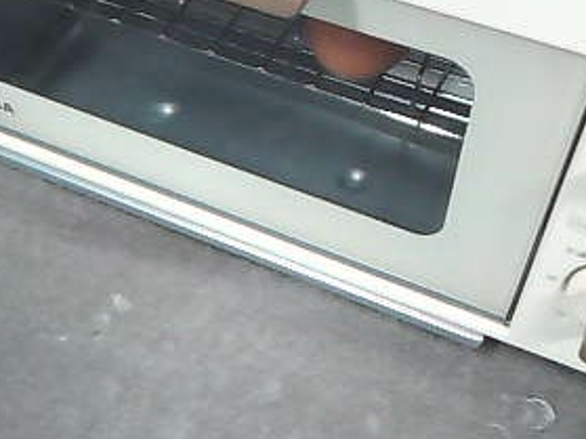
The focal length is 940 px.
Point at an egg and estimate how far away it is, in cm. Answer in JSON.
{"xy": [358, 55], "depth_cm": 35.3}
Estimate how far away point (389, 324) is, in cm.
41.8
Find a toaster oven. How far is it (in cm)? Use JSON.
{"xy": [492, 80], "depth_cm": 28.5}
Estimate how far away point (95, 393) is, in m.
0.402
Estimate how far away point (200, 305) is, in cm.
42.6
